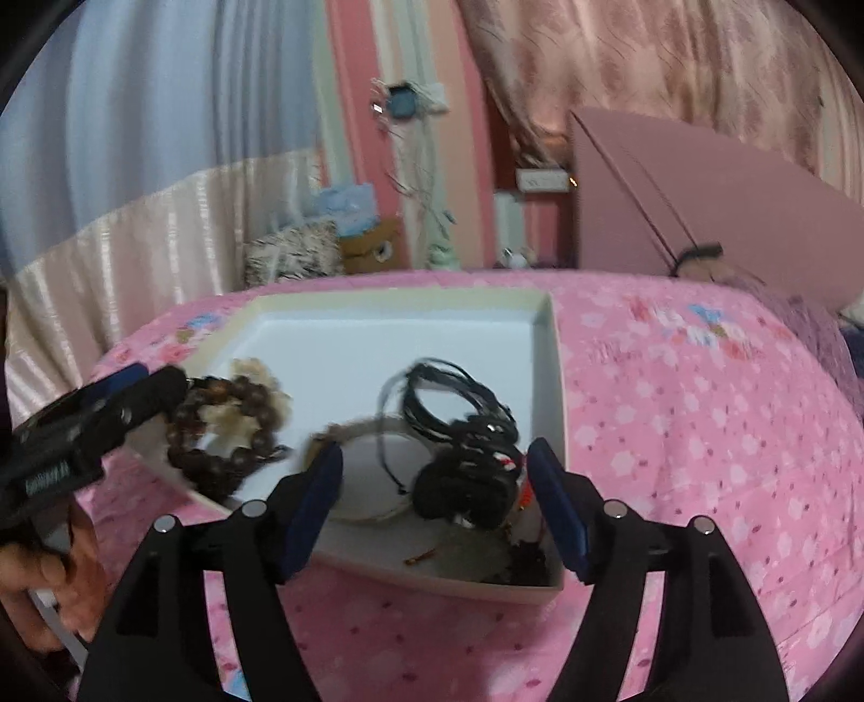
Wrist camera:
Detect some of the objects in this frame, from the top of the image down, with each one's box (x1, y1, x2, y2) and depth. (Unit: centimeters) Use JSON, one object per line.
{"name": "white power strip", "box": [516, 169, 576, 193], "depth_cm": 82.4}
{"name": "brown cardboard box", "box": [339, 218, 408, 274], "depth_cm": 92.0}
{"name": "patterned fabric bag", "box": [245, 221, 344, 288], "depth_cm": 68.9}
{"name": "white open box", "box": [130, 288, 565, 603], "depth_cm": 29.4}
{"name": "black coiled cable", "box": [377, 358, 522, 495], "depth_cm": 13.8}
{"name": "cream flower-shaped object", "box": [199, 358, 292, 447], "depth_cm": 20.5}
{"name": "brown bead bracelet", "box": [166, 375, 288, 503], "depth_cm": 16.7}
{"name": "beige ring", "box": [303, 415, 437, 524], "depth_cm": 17.1}

